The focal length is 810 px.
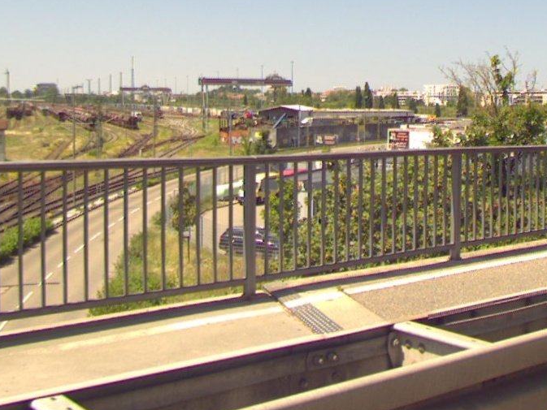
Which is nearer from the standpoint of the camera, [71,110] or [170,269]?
[170,269]

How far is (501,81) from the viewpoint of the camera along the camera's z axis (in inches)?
719

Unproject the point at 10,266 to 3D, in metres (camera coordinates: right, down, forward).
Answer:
(-14.82, 3.31, 46.58)

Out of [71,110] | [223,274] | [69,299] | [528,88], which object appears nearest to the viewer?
[528,88]

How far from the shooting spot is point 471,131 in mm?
18244

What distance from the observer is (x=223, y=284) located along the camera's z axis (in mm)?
35606

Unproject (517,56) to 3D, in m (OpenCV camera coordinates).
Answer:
(5.68, -3.34, 18.41)

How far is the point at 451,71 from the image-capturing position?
61.1 ft

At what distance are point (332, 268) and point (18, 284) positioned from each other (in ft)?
117

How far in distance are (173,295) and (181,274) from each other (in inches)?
138

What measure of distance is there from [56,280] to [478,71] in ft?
103

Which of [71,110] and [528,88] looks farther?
[71,110]

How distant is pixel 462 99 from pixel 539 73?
6.09ft

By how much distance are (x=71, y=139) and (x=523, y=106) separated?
55.4m

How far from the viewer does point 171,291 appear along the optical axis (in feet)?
127

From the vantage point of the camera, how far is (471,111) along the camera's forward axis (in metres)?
18.5

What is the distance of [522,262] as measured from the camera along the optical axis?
7.14 meters

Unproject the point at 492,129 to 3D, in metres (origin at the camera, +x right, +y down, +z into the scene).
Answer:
(4.93, -1.64, 17.93)

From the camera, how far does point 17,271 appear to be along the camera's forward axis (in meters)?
45.3

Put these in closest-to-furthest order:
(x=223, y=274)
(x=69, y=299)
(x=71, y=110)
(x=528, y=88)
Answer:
(x=528, y=88) → (x=223, y=274) → (x=69, y=299) → (x=71, y=110)

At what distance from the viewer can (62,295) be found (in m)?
40.1

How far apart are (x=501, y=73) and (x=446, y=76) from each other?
4.12ft
